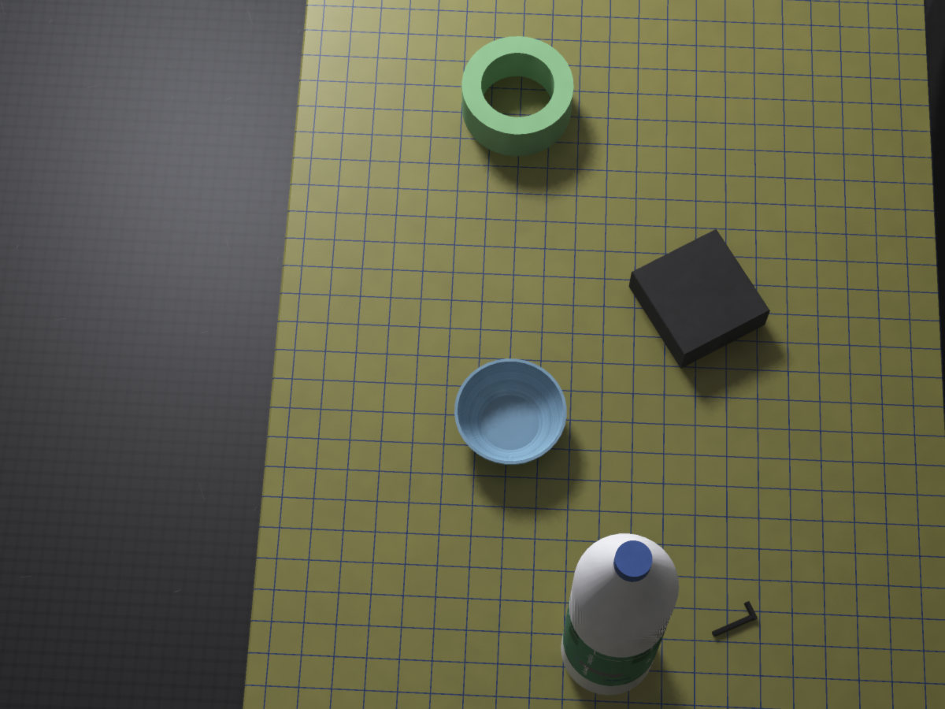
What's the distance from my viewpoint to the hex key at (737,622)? 1.83 meters
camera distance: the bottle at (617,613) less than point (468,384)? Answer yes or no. yes
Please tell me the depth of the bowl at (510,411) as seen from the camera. 1.91 meters
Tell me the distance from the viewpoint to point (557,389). 1.89 meters
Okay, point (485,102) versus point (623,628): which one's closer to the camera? point (623,628)
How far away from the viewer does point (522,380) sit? 1.91 meters
